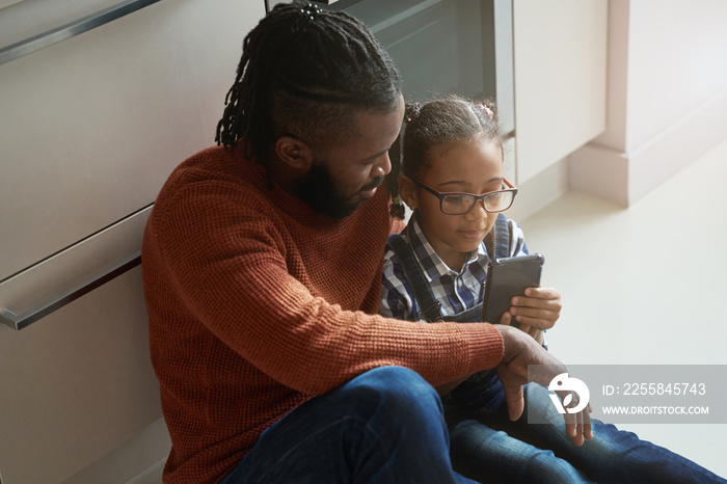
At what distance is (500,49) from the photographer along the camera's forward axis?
171 cm

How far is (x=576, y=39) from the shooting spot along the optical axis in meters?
1.91

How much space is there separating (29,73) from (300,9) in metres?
0.33

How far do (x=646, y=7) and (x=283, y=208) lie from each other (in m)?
1.22

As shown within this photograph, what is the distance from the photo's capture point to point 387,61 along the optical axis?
3.49 feet

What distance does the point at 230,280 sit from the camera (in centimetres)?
97

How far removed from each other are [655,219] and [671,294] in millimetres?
313

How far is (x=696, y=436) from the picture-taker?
1477 mm

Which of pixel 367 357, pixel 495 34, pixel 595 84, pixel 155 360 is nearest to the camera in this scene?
pixel 367 357

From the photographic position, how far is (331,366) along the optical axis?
97cm

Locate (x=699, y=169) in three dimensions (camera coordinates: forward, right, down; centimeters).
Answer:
(227, 88, -19)

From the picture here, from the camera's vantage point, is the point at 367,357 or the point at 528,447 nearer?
the point at 367,357

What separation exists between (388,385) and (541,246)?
1168 millimetres

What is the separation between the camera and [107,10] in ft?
3.53

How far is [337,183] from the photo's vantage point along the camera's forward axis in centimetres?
110

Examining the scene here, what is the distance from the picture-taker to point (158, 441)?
152cm

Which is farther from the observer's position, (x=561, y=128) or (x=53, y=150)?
(x=561, y=128)

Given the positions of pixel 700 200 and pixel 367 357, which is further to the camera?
pixel 700 200

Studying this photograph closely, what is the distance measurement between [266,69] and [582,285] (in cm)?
106

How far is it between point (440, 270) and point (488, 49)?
62cm

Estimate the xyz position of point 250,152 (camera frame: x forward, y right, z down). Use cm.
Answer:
(112, -15, -12)

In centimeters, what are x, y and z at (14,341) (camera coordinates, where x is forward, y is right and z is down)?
(112, -45, 13)

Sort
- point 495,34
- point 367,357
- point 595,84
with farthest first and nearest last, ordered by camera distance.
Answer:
point 595,84, point 495,34, point 367,357
